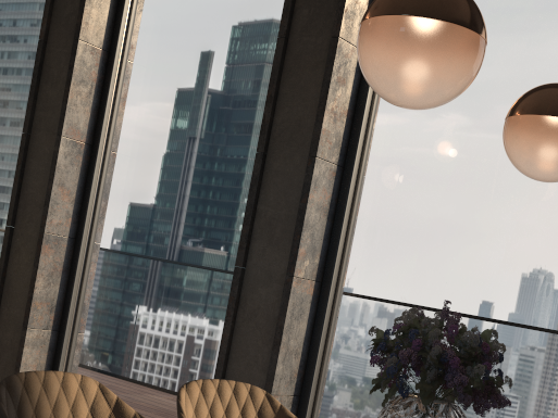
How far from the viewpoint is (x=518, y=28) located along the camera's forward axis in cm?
463

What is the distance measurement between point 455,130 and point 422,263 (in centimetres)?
65

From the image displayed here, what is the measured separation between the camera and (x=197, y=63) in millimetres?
5797

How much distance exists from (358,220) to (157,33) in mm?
1947

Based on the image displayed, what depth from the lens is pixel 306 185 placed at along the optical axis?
481 centimetres

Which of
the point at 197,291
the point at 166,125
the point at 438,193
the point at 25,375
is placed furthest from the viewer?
the point at 166,125

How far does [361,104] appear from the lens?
5.02m

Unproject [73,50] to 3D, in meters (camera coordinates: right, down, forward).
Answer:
(-1.26, -0.96, 6.01)

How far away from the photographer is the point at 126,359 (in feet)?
18.8

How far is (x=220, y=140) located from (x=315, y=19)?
38.2 inches

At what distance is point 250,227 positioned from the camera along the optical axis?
498cm

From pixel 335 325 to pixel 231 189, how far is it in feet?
3.49

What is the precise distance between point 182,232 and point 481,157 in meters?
1.87

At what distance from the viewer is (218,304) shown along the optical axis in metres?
5.39

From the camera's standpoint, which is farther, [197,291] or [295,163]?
[197,291]

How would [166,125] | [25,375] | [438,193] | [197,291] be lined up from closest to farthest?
1. [25,375]
2. [438,193]
3. [197,291]
4. [166,125]

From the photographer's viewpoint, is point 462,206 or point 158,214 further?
point 158,214

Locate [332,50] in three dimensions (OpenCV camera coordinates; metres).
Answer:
(0.26, -0.77, 4.87)

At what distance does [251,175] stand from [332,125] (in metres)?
0.49

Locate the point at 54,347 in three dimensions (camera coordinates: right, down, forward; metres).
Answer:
(-1.43, 0.89, 6.05)

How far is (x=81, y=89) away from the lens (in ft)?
19.8

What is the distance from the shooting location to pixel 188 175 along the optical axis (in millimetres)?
5687

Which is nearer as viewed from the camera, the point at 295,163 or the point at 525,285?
the point at 525,285
